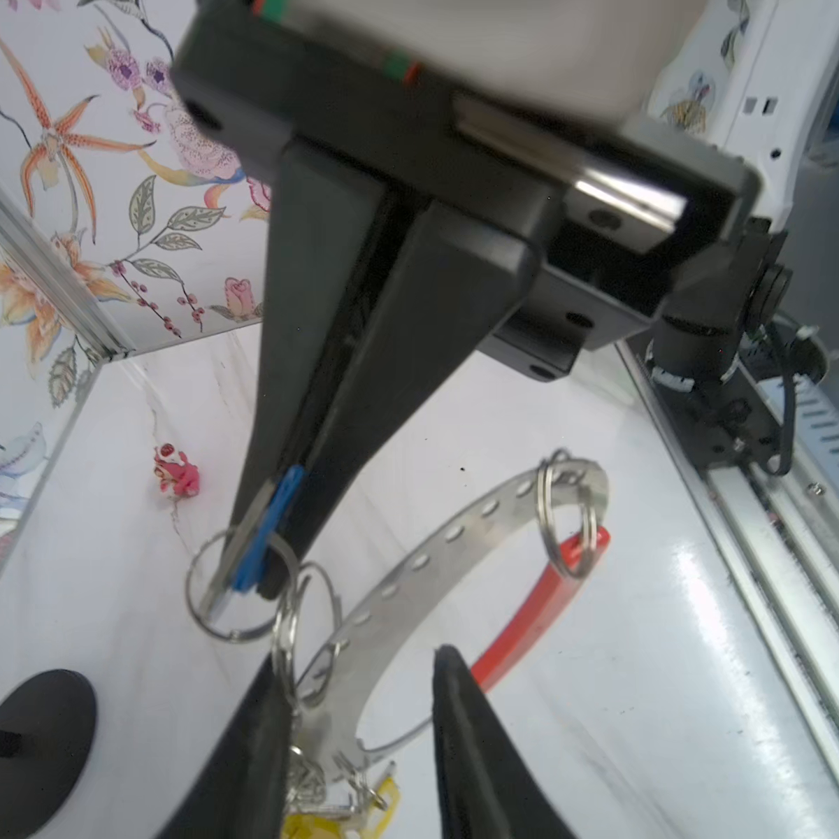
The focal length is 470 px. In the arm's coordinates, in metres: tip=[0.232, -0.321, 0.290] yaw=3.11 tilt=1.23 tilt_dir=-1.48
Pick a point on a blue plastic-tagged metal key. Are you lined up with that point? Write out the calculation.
Blue plastic-tagged metal key: at (270, 519)
Where the gripper would land if lowered vertically: (497, 809)
Error right in the image: about -0.002 m
Error up in the image: about 0.014 m
Image right, in the arm's axes = (cos(yaw), sin(yaw)) = (cos(3.11), sin(3.11)) = (-1.000, 0.032)
Image up, in the arm's axes = (-sin(yaw), cos(yaw)) = (-0.032, -1.000)
Move = error right * image right + error up * image up = -0.002 * (-1.000, 0.032) + 0.014 * (-0.032, -1.000) = (0.002, -0.014) m
Goal = tip + move = (0.232, -0.321) + (0.002, -0.014) = (0.234, -0.335) m
Distance to move = sqrt(0.002^2 + (-0.014)^2) = 0.014 m
Lined up (within 0.02 m)? 0.014 < 0.02, so yes
